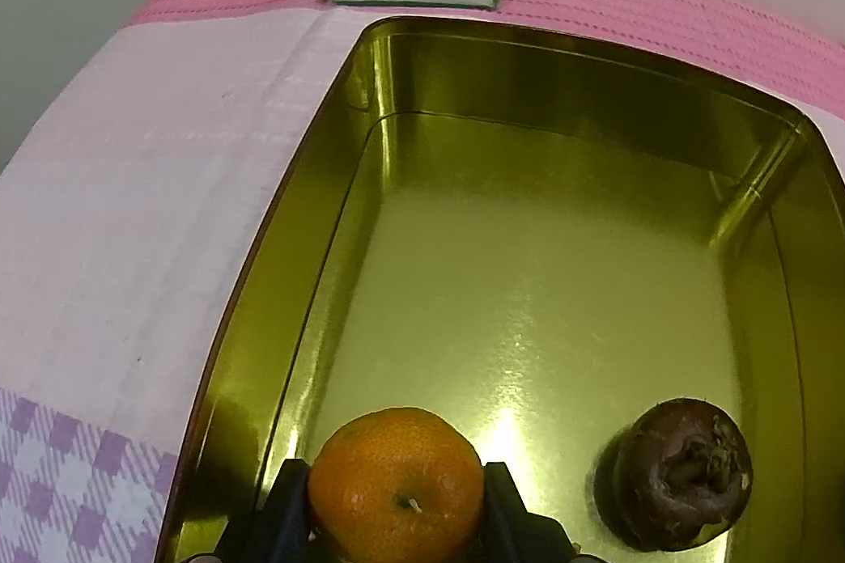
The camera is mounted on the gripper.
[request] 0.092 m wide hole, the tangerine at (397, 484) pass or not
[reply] Yes
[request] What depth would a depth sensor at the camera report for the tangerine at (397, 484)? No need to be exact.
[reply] 0.10 m
